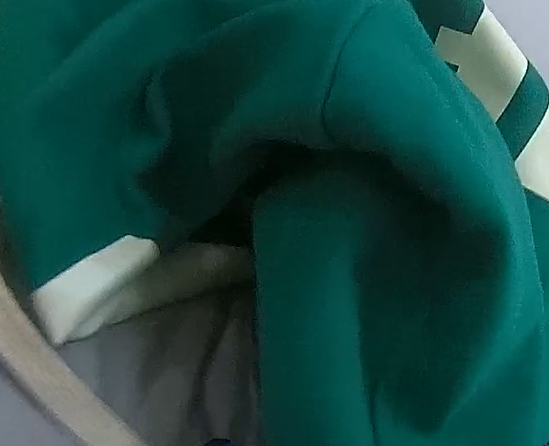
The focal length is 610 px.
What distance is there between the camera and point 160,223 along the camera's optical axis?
214 millimetres

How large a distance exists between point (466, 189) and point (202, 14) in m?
0.12

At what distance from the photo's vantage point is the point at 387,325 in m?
0.15

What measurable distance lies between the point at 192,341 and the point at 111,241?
69mm

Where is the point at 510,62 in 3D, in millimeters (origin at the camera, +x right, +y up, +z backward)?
(107, 79, -266)

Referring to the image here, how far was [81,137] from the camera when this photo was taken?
205mm

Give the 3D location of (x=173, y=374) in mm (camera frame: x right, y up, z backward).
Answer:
(-42, -60, -239)

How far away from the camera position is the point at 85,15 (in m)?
0.23

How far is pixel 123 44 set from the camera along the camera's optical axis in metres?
0.21

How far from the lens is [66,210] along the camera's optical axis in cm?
19.8

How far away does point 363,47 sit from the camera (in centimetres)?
15.8

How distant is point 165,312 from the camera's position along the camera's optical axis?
25.0 cm

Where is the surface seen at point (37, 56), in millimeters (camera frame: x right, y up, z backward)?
(-92, 65, -216)

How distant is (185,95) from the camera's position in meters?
0.21

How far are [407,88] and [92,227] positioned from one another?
11.3 cm

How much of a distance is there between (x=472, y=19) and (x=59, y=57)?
0.18 meters
